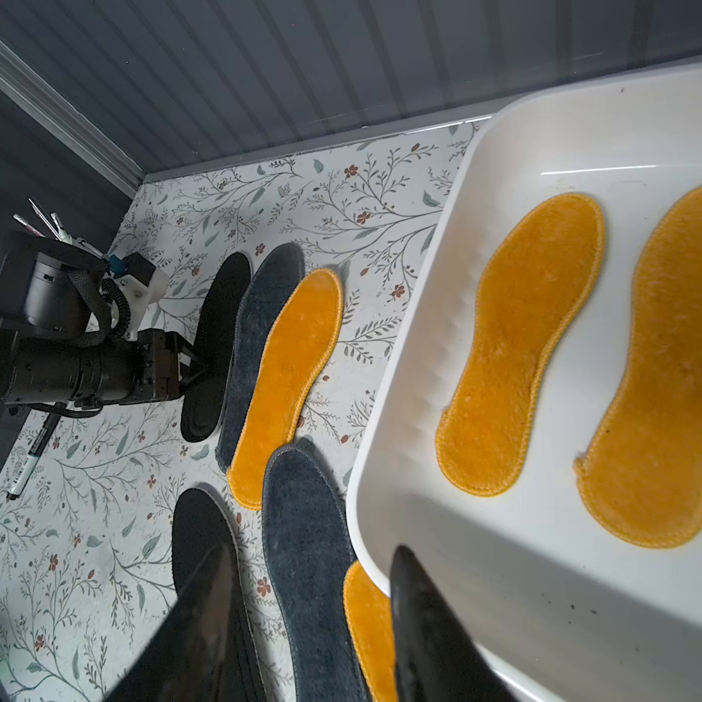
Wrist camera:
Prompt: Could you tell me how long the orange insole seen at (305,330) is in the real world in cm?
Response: Roughly 23.2cm.

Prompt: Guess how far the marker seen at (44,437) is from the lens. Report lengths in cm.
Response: Roughly 60.4cm.

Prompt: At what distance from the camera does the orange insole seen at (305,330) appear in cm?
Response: Roughly 41.2cm.

